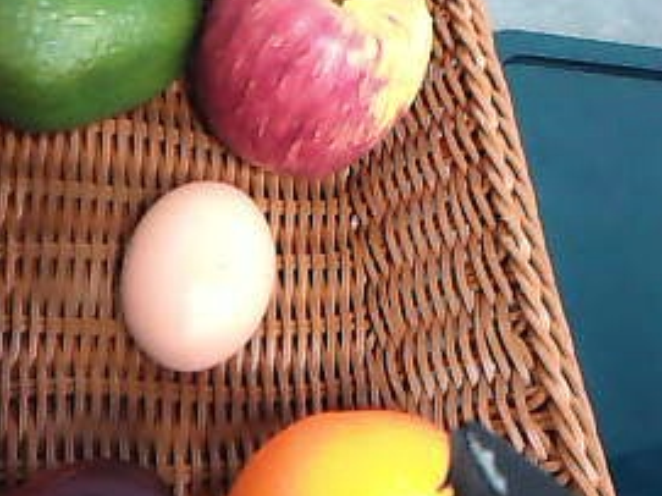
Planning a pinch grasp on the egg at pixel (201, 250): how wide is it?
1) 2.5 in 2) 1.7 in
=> 2
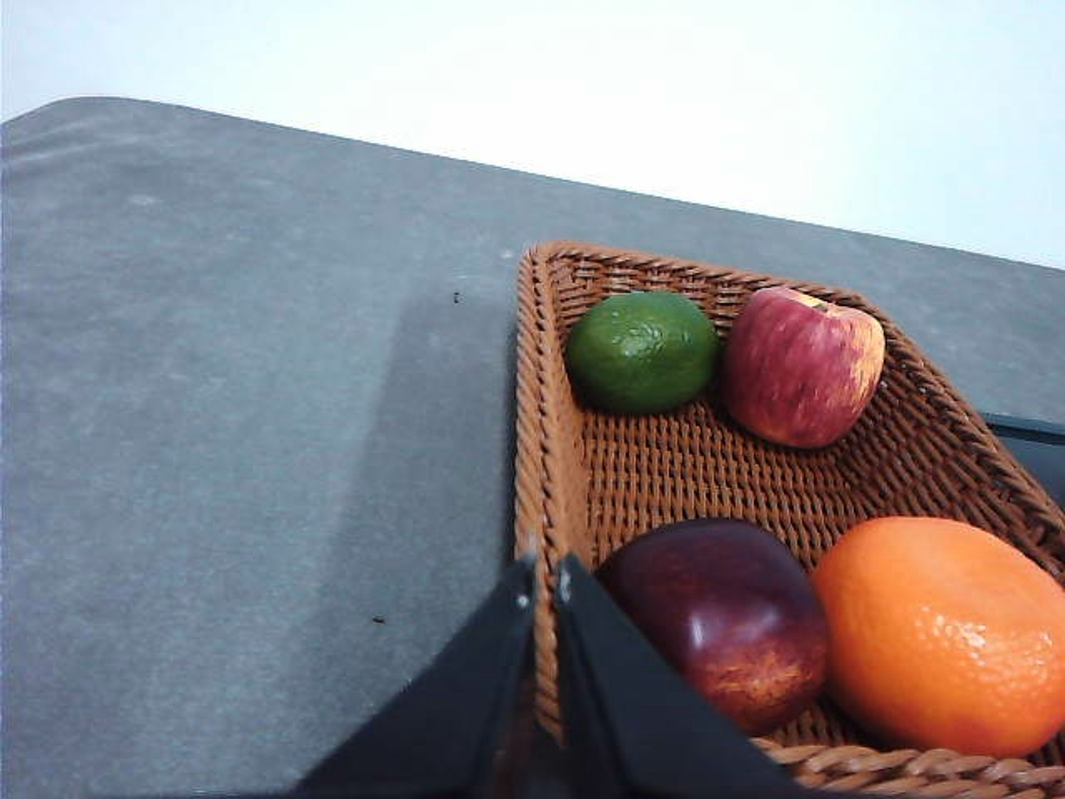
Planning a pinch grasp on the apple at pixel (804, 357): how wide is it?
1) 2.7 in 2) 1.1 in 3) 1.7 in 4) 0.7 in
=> 1
